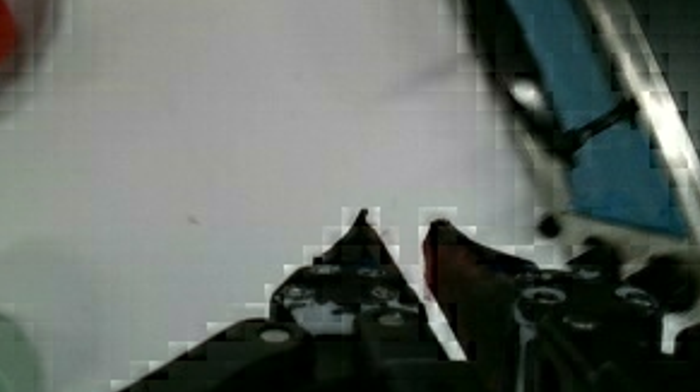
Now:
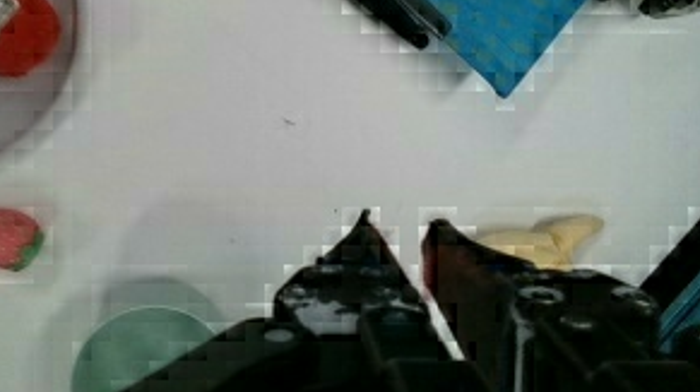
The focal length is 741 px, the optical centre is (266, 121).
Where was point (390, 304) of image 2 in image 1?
on the gripper
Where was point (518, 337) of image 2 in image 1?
on the gripper
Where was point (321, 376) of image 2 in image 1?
on the gripper
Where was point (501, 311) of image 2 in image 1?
on the gripper
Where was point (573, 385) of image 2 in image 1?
on the gripper
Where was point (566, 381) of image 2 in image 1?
on the gripper
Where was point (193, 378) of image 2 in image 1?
on the gripper
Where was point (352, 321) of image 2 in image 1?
on the gripper
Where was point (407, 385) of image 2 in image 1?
on the gripper
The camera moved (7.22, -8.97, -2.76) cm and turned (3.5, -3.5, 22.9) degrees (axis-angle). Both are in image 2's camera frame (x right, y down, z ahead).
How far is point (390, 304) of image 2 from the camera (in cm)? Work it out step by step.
Same point in image 1: it moves with the camera, so can't triangulate
Depth ~ 11.9 cm
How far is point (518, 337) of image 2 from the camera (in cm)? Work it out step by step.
Same point in image 1: it moves with the camera, so can't triangulate
Depth ~ 12.6 cm
